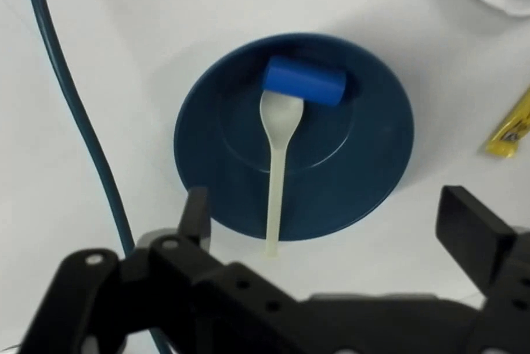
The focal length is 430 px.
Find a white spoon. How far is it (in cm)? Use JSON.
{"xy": [277, 168], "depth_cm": 36.7}
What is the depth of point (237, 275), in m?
0.094
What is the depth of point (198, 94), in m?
0.296
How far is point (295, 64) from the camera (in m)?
0.320
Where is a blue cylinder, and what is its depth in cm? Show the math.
Pixel: (305, 81)
Edge pixels: (264, 71), (345, 90)
Apparent size = √((345 − 264)² + (90 − 71)²) = 83 px
Actual size ≈ 6.3 cm
Depth = focal length × actual size ÷ apparent size = 430 × 6.3 ÷ 83 = 32.6 cm
